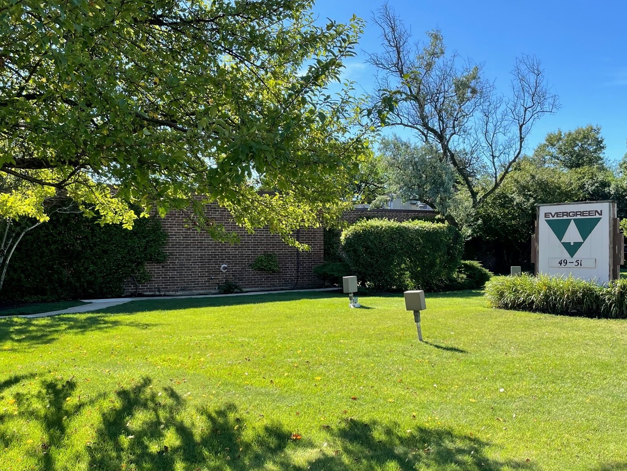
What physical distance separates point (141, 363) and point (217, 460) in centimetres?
332

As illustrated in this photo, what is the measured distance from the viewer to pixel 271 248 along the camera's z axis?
18.5 metres

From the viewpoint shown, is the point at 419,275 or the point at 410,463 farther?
the point at 419,275

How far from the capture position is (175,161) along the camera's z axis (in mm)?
3790

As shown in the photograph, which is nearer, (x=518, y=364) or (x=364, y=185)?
(x=518, y=364)

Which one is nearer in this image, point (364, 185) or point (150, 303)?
point (150, 303)

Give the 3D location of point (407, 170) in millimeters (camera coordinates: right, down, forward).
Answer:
(4291, -2970, 24092)

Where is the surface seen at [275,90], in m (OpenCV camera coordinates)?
(-0.39, -1.50, 5.48)

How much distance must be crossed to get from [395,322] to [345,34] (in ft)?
19.8

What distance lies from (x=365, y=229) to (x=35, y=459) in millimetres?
12922

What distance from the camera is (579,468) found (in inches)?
146

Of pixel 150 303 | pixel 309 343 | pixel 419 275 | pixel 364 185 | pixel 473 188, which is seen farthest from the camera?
pixel 473 188

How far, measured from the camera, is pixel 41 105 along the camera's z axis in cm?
408

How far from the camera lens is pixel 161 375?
20.2ft

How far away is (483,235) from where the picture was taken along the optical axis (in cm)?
2499

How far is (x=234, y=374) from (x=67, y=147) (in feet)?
11.6

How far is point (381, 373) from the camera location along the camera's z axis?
20.9 ft

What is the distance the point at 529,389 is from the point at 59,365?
222 inches

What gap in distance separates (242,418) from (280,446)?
0.69 meters

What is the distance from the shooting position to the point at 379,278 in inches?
641

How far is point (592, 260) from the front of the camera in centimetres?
1156

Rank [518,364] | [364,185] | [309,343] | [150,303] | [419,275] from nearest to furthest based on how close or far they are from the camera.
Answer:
[518,364] → [309,343] → [150,303] → [419,275] → [364,185]

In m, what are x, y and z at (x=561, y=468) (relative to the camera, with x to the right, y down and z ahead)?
(1.77, 1.66, 3.71)
